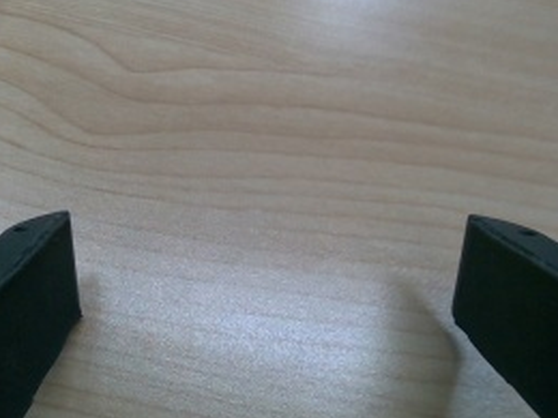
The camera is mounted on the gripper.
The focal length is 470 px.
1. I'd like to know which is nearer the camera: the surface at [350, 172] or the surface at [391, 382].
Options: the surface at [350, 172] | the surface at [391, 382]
the surface at [391, 382]
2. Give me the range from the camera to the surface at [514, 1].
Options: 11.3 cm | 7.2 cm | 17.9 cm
17.9 cm
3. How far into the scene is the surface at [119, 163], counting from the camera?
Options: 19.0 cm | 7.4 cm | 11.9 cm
11.9 cm
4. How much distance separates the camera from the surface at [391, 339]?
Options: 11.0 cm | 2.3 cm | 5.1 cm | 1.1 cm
11.0 cm
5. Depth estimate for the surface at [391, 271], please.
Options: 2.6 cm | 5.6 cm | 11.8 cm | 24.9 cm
11.8 cm
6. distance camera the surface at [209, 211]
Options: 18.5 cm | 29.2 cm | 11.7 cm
11.7 cm
